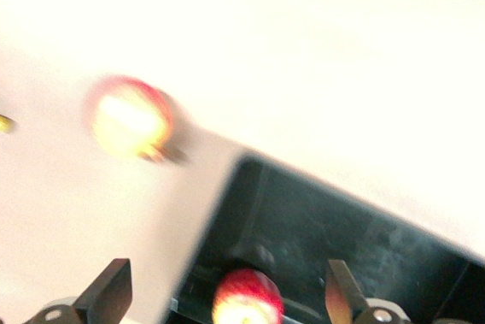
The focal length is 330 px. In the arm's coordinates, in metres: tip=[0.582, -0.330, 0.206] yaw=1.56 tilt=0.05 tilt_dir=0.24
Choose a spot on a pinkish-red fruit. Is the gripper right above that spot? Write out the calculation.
Pinkish-red fruit: pixel (130, 118)
Where the gripper would land: (238, 183)
Offset right in the picture ≈ -0.093 m
Offset up in the picture ≈ 0.076 m
Picture right, in the arm's axes = (cos(yaw), sin(yaw)) = (cos(1.56), sin(1.56)) = (0.011, 1.000)
Picture up, in the arm's axes = (-sin(yaw), cos(yaw)) = (-1.000, 0.011)
Move = offset right * picture right + offset up * picture up = -0.093 * (0.011, 1.000) + 0.076 * (-1.000, 0.011) = (-0.077, -0.092) m
Target = tip + move = (0.582, -0.330) + (-0.077, -0.092) = (0.505, -0.422) m
Length of the move = sqrt((-0.077)^2 + (-0.092)^2) = 0.120 m
Lined up (within 0.02 m)? 0.120 >= 0.02, so no
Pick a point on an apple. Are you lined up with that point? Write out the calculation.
Apple: pixel (247, 306)
Where the gripper would land: (238, 183)
Offset right in the picture ≈ 0.007 m
Offset up in the picture ≈ -0.111 m
Picture right, in the arm's axes = (cos(yaw), sin(yaw)) = (cos(1.56), sin(1.56)) = (0.011, 1.000)
Picture up, in the arm's axes = (-sin(yaw), cos(yaw)) = (-1.000, 0.011)
Move = offset right * picture right + offset up * picture up = 0.007 * (0.011, 1.000) + (-0.111) * (-1.000, 0.011) = (0.111, 0.006) m
Target = tip + move = (0.582, -0.330) + (0.111, 0.006) = (0.693, -0.324) m
Length of the move = sqrt(0.111^2 + 0.006^2) = 0.111 m
Lined up (within 0.02 m)? 0.111 >= 0.02, so no
